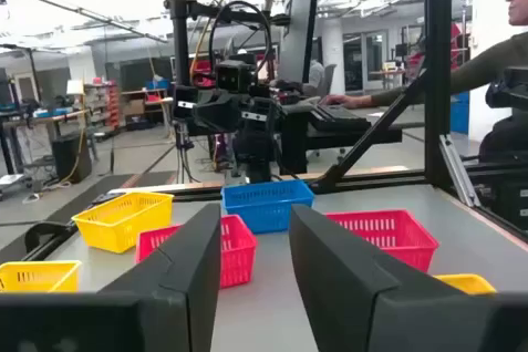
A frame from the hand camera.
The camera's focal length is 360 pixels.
Operator: How far forward, along the gripper's axis, is the red basket at <244, 251> from the tips of the jaws?
Robot: about 312 millimetres
